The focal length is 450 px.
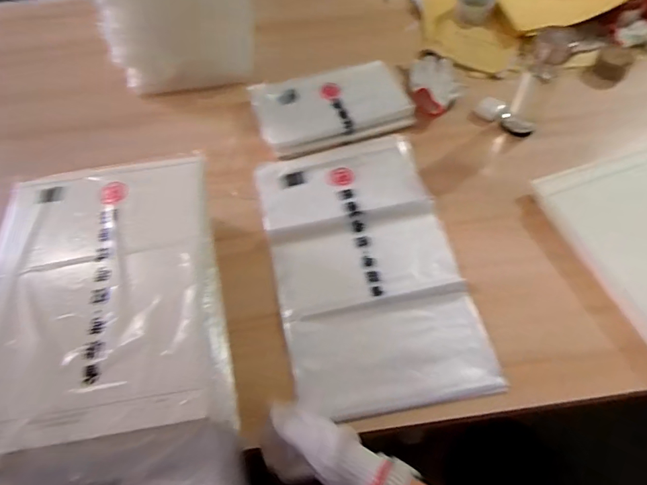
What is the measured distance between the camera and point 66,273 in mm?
543

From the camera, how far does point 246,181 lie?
871mm

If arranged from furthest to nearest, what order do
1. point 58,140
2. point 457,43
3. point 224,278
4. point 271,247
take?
point 58,140 → point 457,43 → point 271,247 → point 224,278

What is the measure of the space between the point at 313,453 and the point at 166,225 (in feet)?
1.119

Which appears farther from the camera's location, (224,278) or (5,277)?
(224,278)

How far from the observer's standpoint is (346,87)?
3.115 ft

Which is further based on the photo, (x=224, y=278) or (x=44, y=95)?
(x=44, y=95)

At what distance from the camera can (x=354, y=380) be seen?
621 millimetres

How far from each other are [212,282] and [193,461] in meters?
0.211

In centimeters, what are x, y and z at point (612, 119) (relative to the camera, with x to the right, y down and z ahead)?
(61.2, -26.0, 97.3)

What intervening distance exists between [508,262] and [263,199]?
43.1cm

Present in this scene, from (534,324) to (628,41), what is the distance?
0.772 m

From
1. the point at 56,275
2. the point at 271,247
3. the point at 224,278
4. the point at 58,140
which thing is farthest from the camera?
the point at 58,140

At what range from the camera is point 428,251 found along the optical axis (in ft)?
2.434

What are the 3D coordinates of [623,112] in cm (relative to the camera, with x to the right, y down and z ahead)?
(64.0, -27.7, 98.0)

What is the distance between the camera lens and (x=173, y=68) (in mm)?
958

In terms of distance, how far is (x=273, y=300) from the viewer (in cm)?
70.1

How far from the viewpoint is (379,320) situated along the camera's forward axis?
2.243 ft

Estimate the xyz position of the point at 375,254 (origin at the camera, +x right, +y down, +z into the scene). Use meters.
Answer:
(0.087, 0.020, 0.747)

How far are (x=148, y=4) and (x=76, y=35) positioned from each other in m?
0.608

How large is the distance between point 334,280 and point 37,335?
0.412 meters

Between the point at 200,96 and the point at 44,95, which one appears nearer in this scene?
the point at 200,96

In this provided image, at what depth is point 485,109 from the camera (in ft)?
3.016
